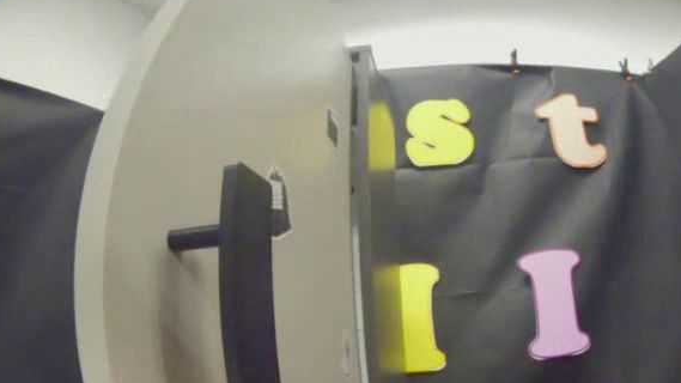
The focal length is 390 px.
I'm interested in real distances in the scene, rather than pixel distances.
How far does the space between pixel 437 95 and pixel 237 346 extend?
1.171 metres

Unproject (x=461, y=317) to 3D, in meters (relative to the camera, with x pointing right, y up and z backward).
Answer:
(0.303, -0.358, -0.878)

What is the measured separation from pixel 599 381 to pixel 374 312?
0.751 meters

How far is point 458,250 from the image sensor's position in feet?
3.133

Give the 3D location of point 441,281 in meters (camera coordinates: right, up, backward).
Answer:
(0.259, -0.263, -0.935)

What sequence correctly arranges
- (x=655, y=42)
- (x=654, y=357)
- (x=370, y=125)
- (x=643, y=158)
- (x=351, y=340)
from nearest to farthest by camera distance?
(x=351, y=340) < (x=370, y=125) < (x=654, y=357) < (x=643, y=158) < (x=655, y=42)

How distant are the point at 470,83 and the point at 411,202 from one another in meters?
0.508

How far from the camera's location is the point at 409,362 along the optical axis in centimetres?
87.2

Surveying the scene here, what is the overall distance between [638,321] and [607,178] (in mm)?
452

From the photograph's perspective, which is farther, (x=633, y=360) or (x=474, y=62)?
(x=474, y=62)

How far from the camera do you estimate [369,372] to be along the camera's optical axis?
398mm

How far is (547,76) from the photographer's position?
1088 millimetres

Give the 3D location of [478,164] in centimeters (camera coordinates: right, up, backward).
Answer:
(38.0, 9.8, -103.5)

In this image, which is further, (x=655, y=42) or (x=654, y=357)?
(x=655, y=42)

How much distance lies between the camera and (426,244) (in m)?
0.994

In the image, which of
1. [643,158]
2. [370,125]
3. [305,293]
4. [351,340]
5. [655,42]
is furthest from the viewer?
[655,42]

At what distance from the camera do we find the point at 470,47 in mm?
1227

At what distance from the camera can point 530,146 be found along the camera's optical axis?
3.266 ft

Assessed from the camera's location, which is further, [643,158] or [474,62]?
[474,62]

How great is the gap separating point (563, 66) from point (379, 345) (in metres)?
1.179

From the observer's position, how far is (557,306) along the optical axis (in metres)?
0.789

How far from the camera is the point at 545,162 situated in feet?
3.139

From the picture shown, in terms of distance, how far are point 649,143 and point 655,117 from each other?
0.113 meters
